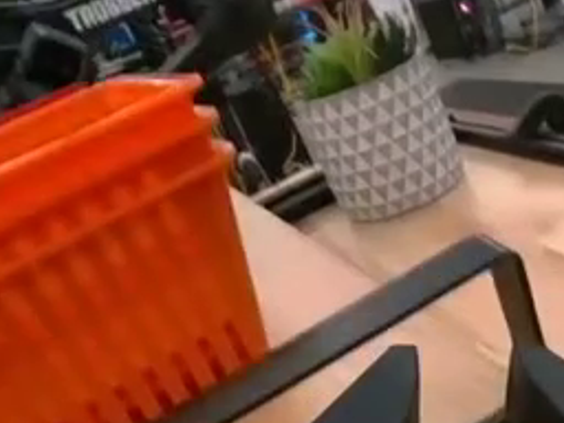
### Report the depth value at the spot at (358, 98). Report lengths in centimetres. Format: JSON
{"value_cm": 63.9}

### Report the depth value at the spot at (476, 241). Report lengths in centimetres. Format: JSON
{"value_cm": 12.9}

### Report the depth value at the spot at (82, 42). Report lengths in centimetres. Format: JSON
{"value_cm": 67.6}

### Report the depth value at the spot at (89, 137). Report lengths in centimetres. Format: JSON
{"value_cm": 15.5}

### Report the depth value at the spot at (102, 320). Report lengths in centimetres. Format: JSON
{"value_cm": 16.6}

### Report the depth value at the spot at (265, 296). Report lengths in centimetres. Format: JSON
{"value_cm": 24.3}

